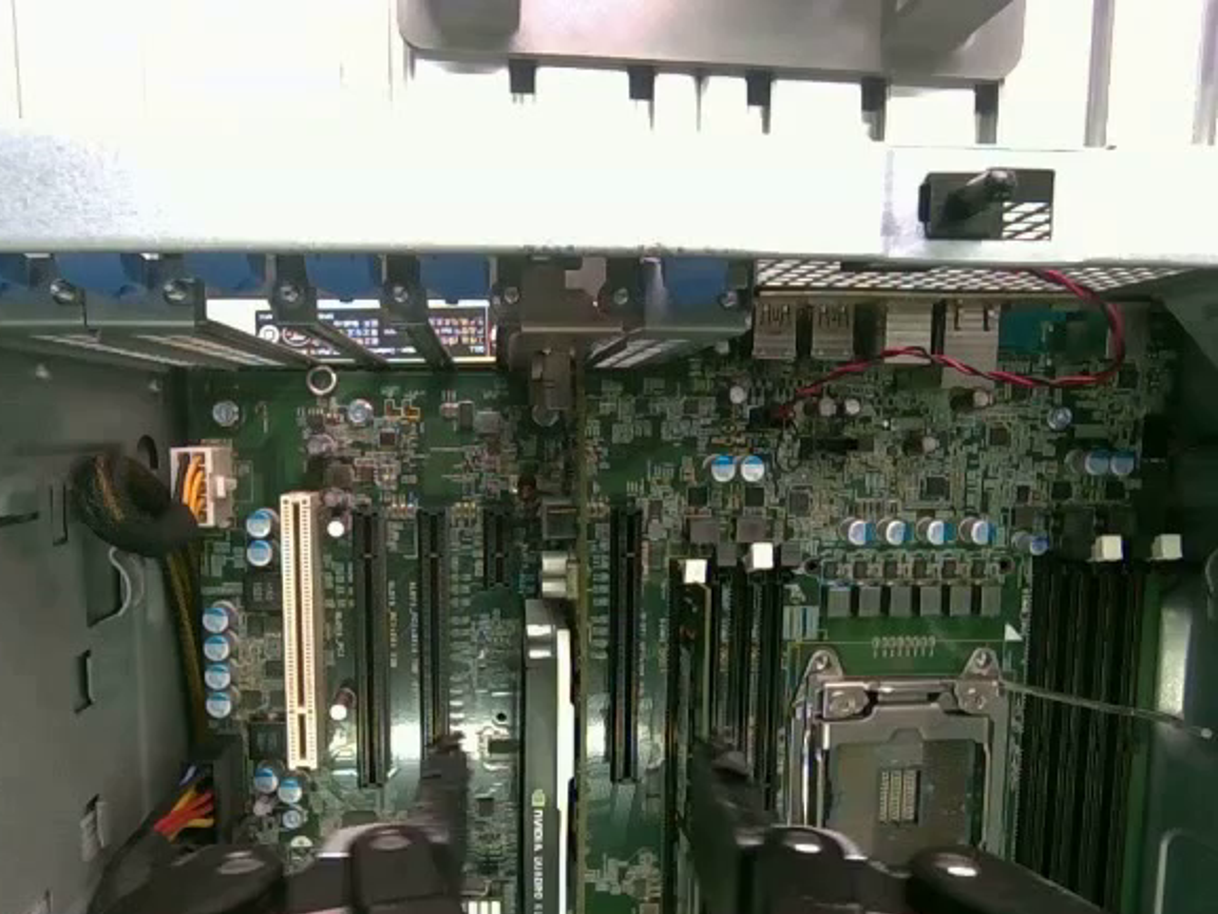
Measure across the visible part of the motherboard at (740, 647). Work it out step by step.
Physical size ≈ 27.6 cm
Endpoints: (207, 709), (1042, 613)
Size in the image = √((1042 − 207)² + (709 − 613)²) = 841 px
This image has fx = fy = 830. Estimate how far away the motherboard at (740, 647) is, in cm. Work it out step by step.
Distance = focal length × physical size ÷ size in the image = 830 × 27.6 ÷ 841 = 27.2 cm
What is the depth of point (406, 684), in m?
0.270
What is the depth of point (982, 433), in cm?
27.3
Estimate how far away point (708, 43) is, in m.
0.271
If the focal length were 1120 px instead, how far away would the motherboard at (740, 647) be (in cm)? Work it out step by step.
Distance = focal length × physical size ÷ size in the image = 1120 × 27.6 ÷ 841 = 36.8 cm
